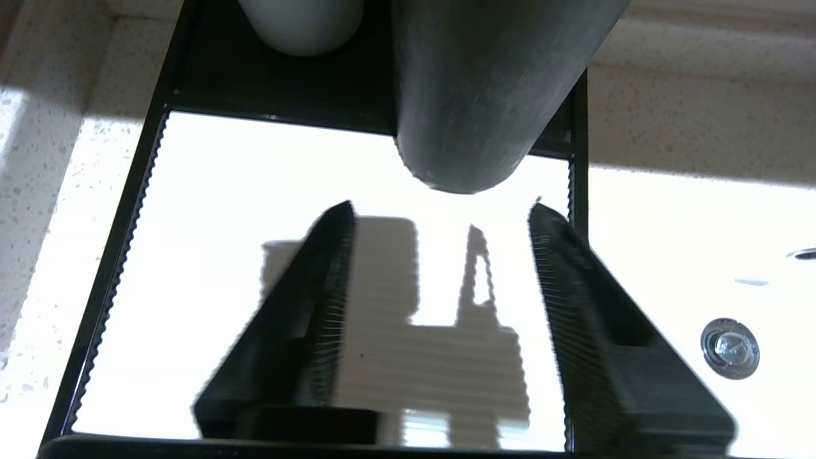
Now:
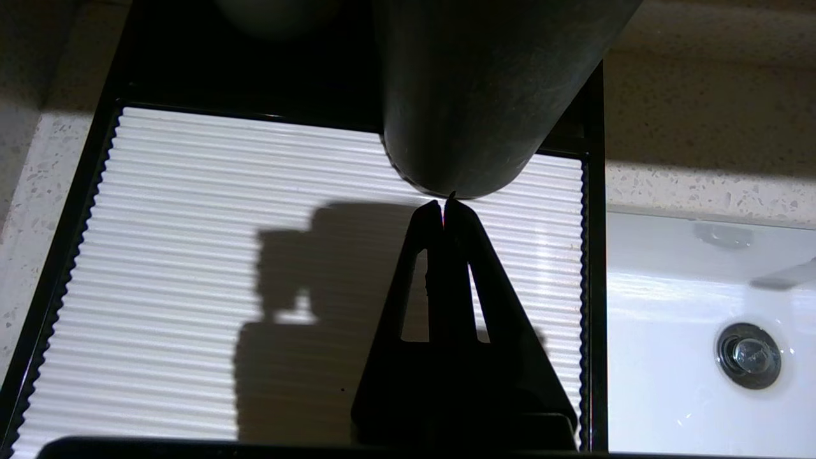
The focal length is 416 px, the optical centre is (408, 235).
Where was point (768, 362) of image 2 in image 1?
[747, 354]
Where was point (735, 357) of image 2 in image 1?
[717, 350]
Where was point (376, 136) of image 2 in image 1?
[390, 138]
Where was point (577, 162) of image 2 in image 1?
[565, 162]
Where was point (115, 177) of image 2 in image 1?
[163, 174]
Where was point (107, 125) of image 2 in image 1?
[156, 128]
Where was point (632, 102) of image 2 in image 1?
[617, 111]
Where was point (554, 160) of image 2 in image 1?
[544, 161]
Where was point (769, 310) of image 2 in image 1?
[749, 305]
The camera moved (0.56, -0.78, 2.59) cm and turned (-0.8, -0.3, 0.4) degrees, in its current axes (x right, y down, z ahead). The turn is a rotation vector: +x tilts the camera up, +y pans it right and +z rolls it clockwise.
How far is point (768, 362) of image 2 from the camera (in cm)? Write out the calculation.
Match in image 1: (747, 354)
Lens distortion: small
Corrected for the turn = (747, 354) rotated by (0.8, 0.3, -0.4) degrees = (750, 346)
Disparity in x = 750 − 768 = -18 px
Pixels from centre = 750 − 408 = 342 px
Depth = (focal length × move right − pixels from centre × move ahead) ÷ disparity = (416 × 0.56 − 342 × 2.59) ÷ (-18) = (232.96 − 885.78) ÷ (-18) = -652.82 ÷ (-18) = 36.3 cm
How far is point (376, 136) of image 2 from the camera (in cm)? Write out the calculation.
Match in image 1: (390, 138)
Lens distortion: small
Corrected for the turn = (390, 138) rotated by (0.8, 0.3, -0.4) degrees = (391, 132)
Disparity in x = 391 − 376 = 15 px
Pixels from centre = 391 − 408 = -17 px
Depth = (focal length × move right − pixels from centre × move ahead) ÷ disparity = (416 × 0.56 − (-17) × 2.59) ÷ 15 = (232.96 − (-44.03)) ÷ 15 = 276.99 ÷ 15 = 18.5 cm
